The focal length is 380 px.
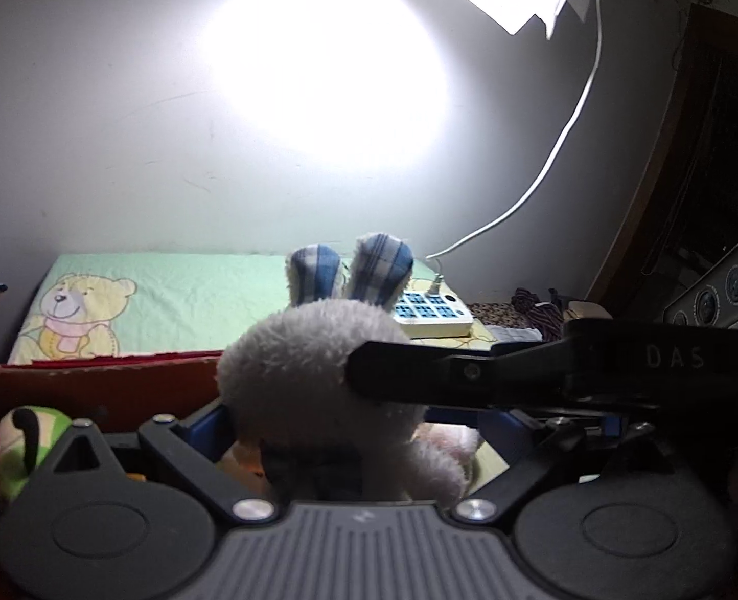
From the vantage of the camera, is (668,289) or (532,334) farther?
(668,289)

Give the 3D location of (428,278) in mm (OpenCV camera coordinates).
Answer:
(122, -45, 782)

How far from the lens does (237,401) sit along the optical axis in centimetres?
11.9

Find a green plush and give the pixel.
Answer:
(22, 447)

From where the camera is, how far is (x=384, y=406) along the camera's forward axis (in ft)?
0.383

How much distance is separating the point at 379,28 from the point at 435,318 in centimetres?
50.4

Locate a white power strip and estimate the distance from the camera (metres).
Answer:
(432,314), 0.604 metres

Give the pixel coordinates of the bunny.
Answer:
[303,369]

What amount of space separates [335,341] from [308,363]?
1.1 cm

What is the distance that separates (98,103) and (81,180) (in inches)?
5.02

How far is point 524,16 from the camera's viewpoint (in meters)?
0.404

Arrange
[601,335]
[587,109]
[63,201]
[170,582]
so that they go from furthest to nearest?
[587,109] → [63,201] → [601,335] → [170,582]

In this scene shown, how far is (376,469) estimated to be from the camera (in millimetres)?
116

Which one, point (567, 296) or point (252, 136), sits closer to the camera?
point (252, 136)

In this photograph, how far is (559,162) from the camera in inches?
35.19

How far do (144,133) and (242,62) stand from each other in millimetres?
188

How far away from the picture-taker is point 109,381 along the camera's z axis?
21.4 centimetres

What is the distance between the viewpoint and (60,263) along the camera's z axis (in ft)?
1.546

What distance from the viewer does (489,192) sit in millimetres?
847

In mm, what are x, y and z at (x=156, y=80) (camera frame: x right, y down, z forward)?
(-319, -331, 435)
